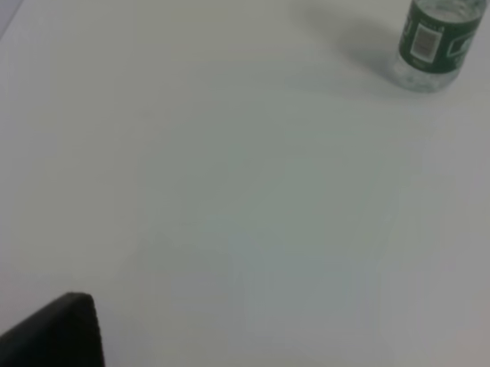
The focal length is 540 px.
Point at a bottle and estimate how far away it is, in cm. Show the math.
Location: (446, 13)
Edges: (405, 24), (470, 43)
Apparent size = sqrt((470 - 405)^2 + (43 - 24)^2) = 68 px
Physical size ≈ 5.4 cm
Depth = focal length * physical size / apparent size = 540 * 5.4 / 68 = 42.9 cm
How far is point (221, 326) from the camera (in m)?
0.339
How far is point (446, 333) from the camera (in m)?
0.349
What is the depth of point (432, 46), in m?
0.431
